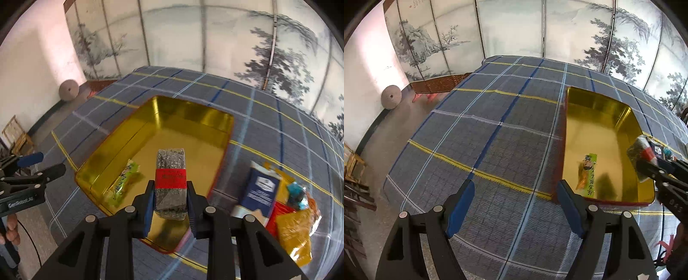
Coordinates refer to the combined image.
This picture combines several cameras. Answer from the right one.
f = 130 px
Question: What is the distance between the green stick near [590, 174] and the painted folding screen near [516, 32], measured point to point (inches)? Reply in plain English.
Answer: As the crow flies, the green stick near [590, 174] to the painted folding screen near [516, 32] is 41.0 in.

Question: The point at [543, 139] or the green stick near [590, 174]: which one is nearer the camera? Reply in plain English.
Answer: Out of the point at [543, 139] and the green stick near [590, 174], closest to the camera is the green stick near [590, 174].

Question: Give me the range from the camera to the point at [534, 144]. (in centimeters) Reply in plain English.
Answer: The point at [534, 144] has a depth from the camera of 22.7 cm.

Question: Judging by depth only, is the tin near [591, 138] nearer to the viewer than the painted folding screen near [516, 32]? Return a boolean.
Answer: True

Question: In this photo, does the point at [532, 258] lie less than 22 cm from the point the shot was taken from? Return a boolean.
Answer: True

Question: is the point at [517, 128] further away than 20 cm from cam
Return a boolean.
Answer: True

